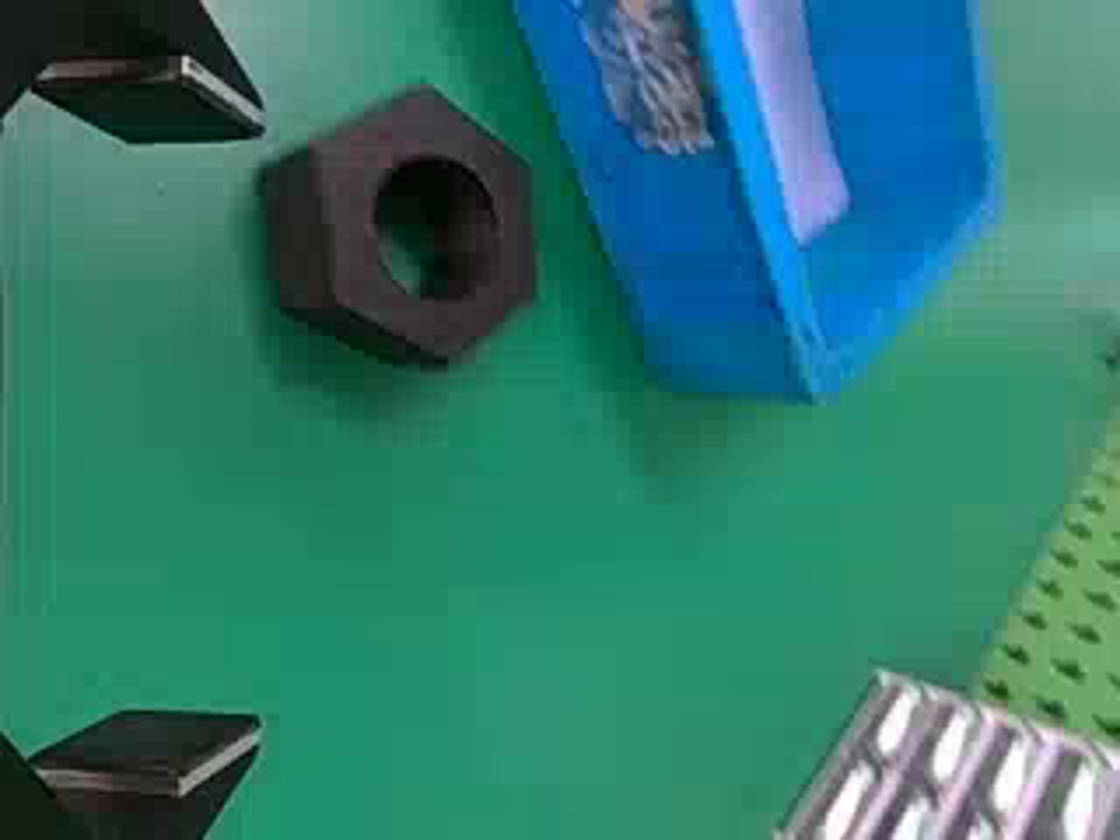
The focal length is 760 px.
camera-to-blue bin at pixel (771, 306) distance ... 332 mm
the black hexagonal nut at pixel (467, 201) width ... 98 mm
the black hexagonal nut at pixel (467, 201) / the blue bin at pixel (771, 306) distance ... 136 mm
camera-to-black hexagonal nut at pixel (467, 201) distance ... 287 mm
